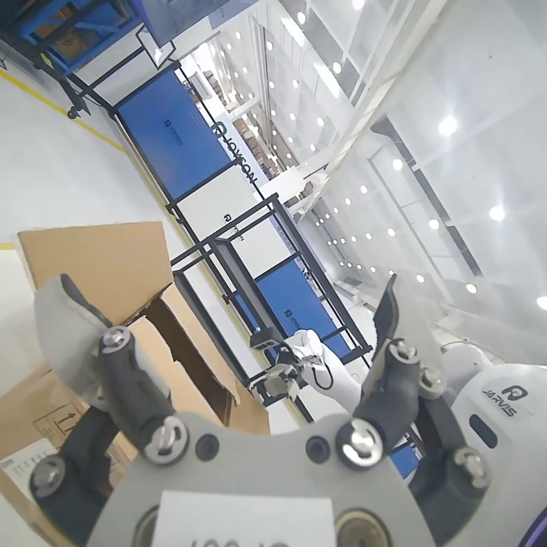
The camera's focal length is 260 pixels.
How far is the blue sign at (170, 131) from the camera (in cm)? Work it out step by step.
Real size ≈ 139.4 cm
Endpoints: (143, 87), (202, 180)
Apparent size = √((202 − 143)² + (180 − 87)²) = 110 px
Distance = focal length × real size / apparent size = 260 × 139.4 / 110 = 329.5 cm
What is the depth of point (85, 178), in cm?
194.8
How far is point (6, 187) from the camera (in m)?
1.21
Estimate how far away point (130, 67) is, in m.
2.85
